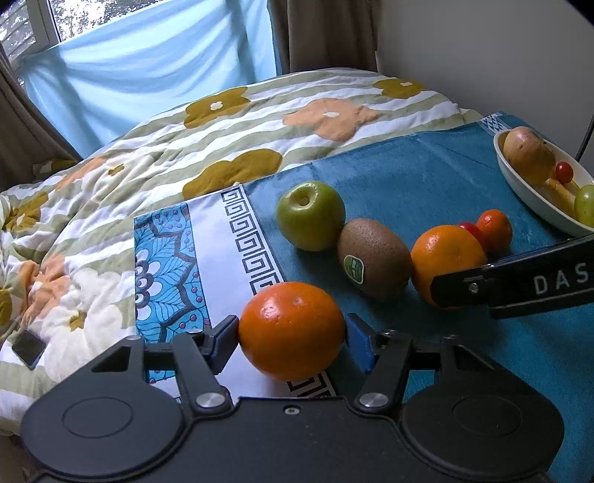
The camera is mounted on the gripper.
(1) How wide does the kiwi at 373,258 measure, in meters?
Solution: 0.058m.
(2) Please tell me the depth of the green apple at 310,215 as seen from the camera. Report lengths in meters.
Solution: 0.196m.
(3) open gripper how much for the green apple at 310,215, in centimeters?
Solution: 5.3cm.
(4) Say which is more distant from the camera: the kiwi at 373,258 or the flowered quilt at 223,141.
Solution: The flowered quilt.
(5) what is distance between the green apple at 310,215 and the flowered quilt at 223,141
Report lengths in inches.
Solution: 26.6in.
